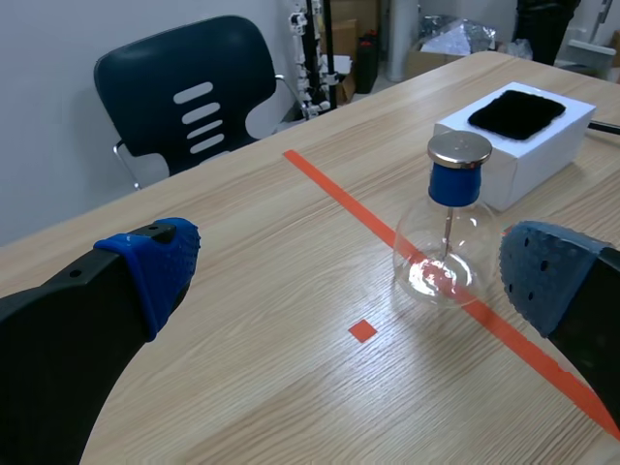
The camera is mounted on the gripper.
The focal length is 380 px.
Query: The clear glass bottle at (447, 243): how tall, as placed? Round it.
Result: Approx. 6 inches
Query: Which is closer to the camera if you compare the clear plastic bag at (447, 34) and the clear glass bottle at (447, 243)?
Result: The clear glass bottle
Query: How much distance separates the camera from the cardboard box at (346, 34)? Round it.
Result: Approx. 87 inches
